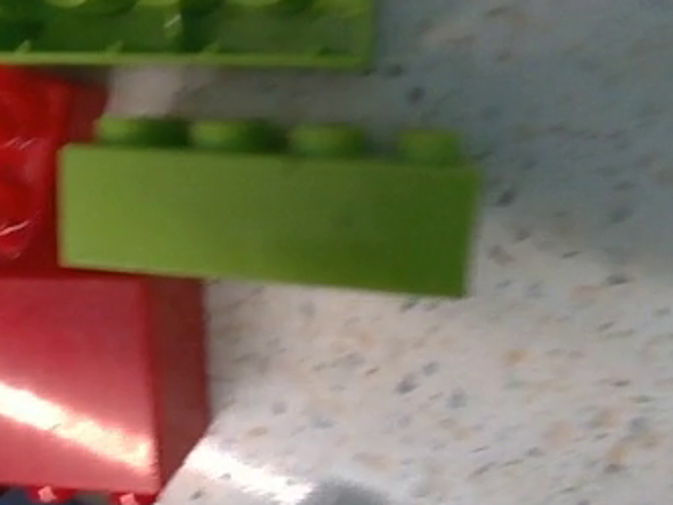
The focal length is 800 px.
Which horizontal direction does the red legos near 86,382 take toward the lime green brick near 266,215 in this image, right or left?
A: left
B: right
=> B
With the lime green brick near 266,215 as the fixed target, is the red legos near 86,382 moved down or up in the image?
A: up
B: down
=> A
